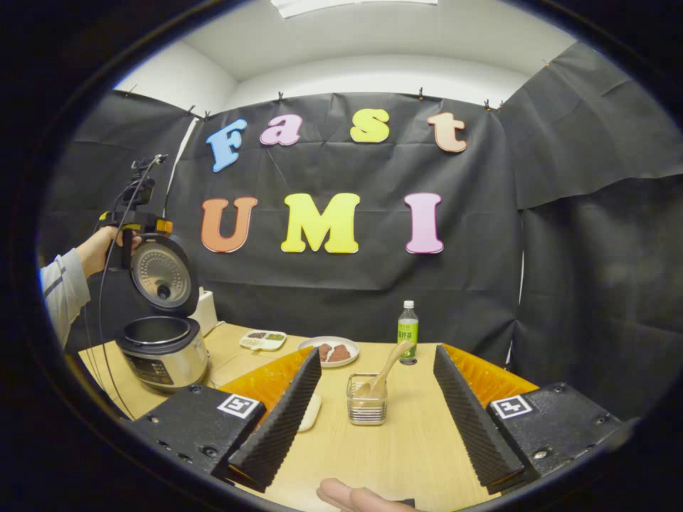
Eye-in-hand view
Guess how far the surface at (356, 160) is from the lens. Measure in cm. 99.6
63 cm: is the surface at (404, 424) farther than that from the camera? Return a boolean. false
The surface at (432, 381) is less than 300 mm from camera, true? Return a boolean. false
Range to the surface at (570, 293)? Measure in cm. 47.9
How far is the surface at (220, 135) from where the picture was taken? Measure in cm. 102.1
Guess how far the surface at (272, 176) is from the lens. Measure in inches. 41.3
